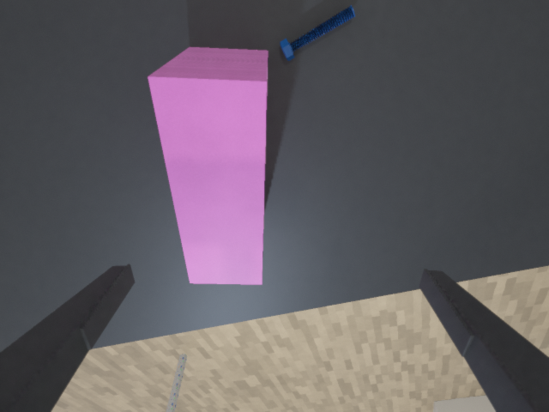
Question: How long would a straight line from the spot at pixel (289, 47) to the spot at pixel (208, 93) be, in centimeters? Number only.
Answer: 7.0

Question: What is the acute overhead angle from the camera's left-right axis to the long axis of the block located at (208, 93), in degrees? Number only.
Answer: 88

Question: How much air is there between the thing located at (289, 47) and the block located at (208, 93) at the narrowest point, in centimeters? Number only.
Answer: 0.8

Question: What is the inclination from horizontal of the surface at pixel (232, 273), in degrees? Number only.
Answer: 0

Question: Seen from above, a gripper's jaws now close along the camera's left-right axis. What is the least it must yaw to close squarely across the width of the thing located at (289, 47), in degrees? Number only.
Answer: 63

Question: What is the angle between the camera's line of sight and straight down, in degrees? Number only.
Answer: 37

